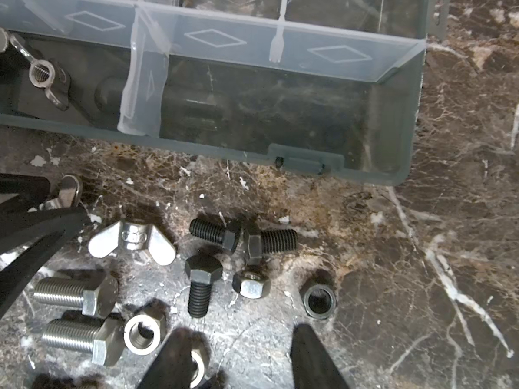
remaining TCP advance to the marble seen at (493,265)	0.087 meters
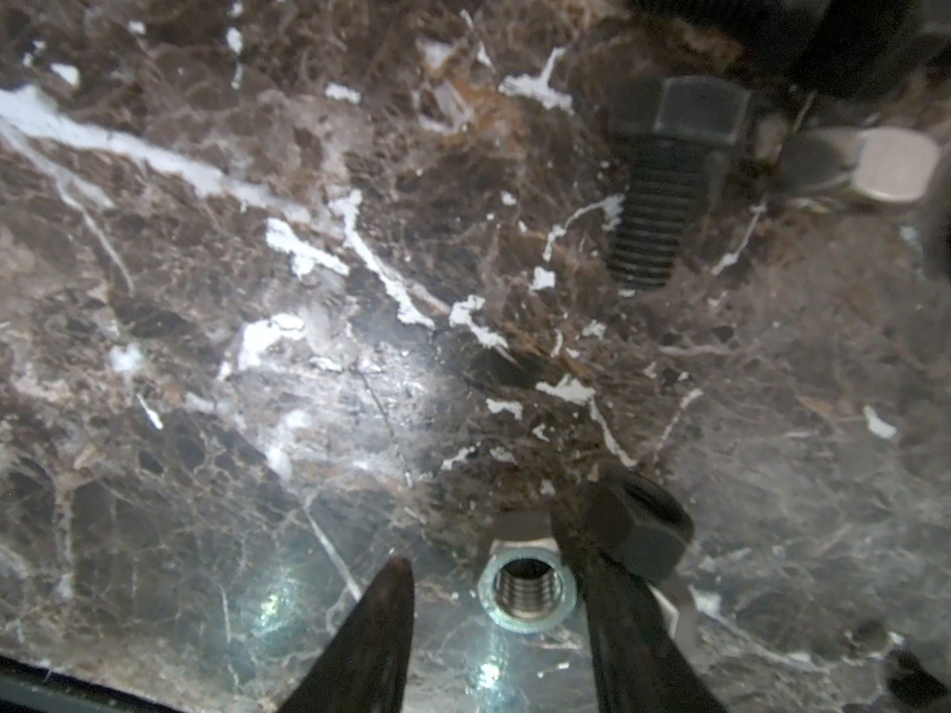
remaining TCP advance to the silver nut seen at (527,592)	0.006 meters
